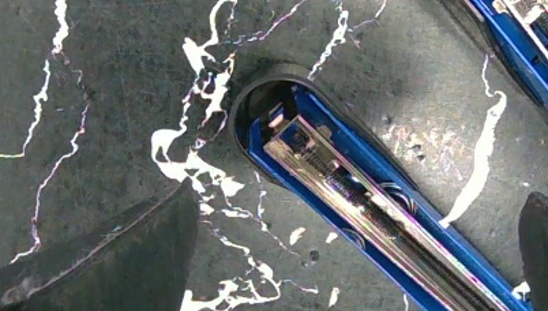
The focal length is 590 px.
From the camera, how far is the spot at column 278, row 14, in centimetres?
16.9 centimetres
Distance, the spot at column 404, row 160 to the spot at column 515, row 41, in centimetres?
5.5 centimetres
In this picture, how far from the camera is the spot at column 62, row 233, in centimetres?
19.3 centimetres
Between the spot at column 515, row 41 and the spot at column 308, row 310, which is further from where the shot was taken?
The spot at column 308, row 310
